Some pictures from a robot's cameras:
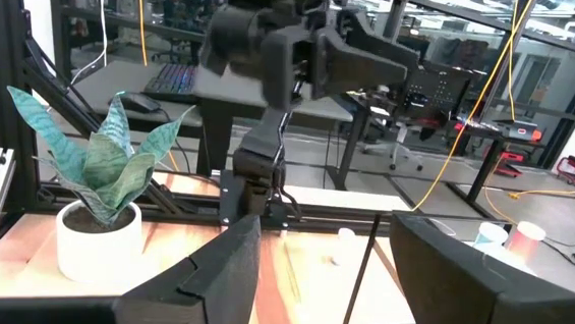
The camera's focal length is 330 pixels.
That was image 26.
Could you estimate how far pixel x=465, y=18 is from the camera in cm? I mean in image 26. I'd estimate 348.8 cm.
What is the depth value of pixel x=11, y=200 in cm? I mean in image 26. 50.7 cm or so.
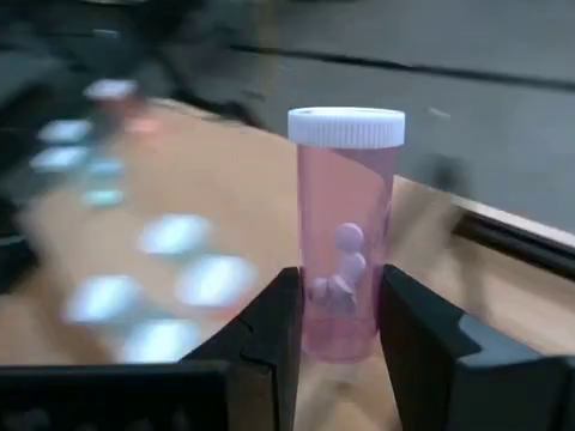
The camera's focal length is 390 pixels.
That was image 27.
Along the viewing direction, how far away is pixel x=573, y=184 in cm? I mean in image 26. The depth is 435.4 cm.
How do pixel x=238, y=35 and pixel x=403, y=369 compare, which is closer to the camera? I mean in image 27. I'd say pixel x=403, y=369.
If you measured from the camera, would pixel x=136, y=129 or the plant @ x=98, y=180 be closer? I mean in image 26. The nearer one is the plant @ x=98, y=180.
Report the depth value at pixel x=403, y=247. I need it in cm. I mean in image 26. About 9.3 cm.
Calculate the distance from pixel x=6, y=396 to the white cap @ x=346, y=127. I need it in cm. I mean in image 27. Close to 7.1 cm.
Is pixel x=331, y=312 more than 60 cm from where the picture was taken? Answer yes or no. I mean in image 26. no
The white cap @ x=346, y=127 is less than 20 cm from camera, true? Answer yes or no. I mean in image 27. yes
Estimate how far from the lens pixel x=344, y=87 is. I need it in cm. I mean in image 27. Maybe 214.4 cm.
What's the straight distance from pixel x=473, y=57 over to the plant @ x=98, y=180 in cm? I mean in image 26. Best guess: 406.2 cm.
